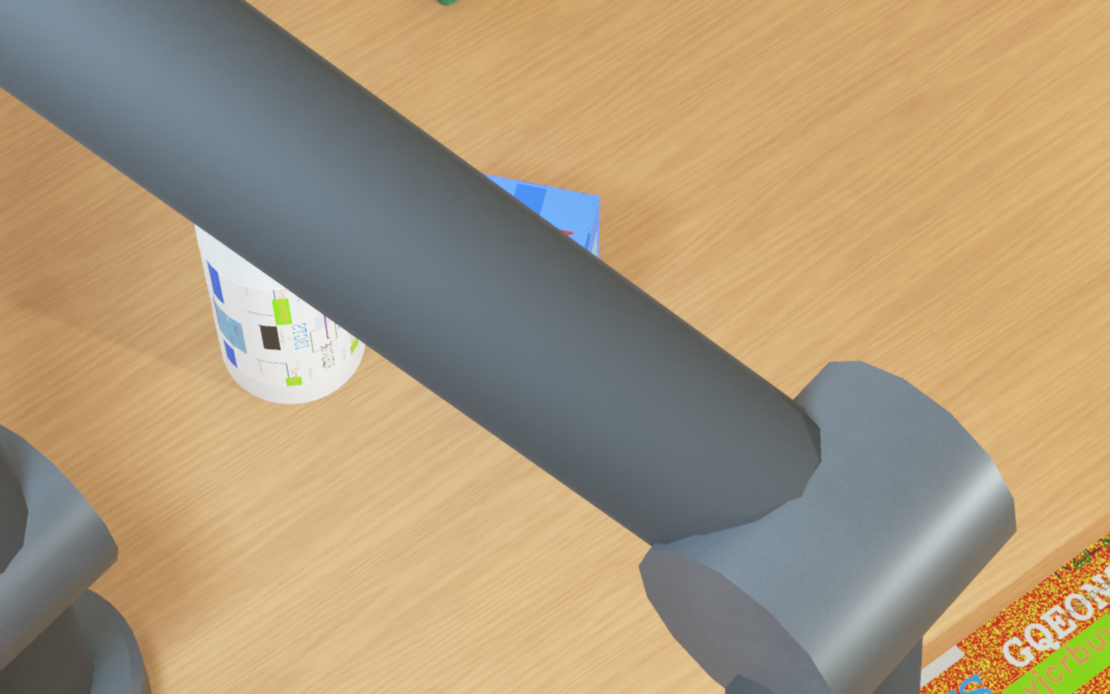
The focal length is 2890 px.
### Find the depth of point <271, 331>.
109.2 cm

### Kindly provide the distance between point <445, 16> and point <545, 186>.
17.3 cm

### distance point <105, 641> and point <271, 331>
13.2 cm

